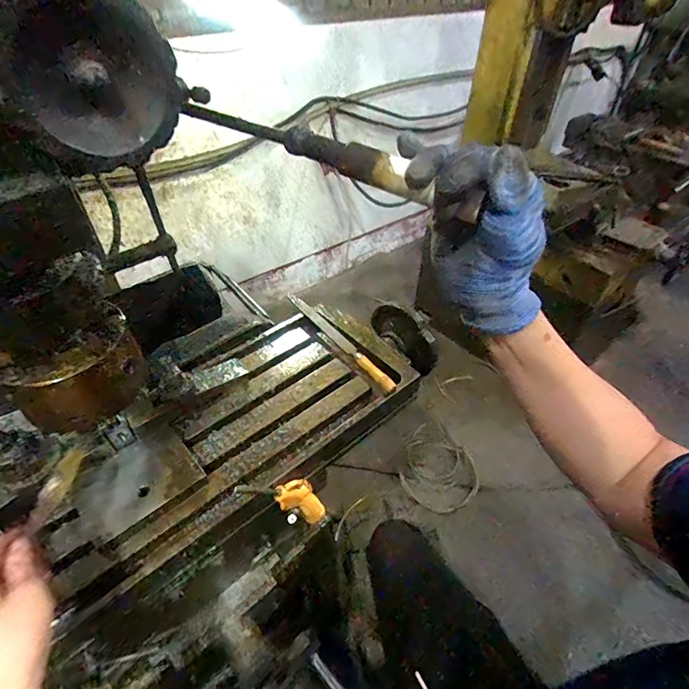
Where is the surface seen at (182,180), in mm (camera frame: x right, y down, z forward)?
(-591, -599, 1545)

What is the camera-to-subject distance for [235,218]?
177.0cm

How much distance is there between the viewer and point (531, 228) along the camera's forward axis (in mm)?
249

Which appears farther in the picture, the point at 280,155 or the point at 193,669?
the point at 280,155

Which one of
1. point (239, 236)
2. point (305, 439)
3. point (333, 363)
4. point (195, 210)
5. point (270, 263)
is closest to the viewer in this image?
point (305, 439)

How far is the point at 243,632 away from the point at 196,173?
58.24 inches

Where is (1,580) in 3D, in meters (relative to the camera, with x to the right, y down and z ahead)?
(-0.261, 0.180, 0.322)

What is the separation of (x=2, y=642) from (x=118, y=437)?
0.25 metres

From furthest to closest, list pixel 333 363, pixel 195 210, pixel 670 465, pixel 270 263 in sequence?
pixel 270 263 → pixel 195 210 → pixel 333 363 → pixel 670 465

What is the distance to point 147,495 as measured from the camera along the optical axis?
48.4 centimetres

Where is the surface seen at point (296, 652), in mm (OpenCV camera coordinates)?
(-67, 428, 589)

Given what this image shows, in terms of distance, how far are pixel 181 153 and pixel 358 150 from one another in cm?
142.8

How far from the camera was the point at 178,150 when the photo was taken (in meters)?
1.49

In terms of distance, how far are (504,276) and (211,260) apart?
1.64 m

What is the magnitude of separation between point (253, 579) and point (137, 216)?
1338 mm

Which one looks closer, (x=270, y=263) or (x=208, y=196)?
(x=208, y=196)

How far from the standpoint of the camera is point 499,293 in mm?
283

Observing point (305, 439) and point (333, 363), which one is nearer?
point (305, 439)

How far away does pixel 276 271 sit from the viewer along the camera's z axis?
2.08 meters

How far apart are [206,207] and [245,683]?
1.53m

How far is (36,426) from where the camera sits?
0.46 meters

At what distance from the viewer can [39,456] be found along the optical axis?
46.2cm

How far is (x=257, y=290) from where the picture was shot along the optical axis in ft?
6.85
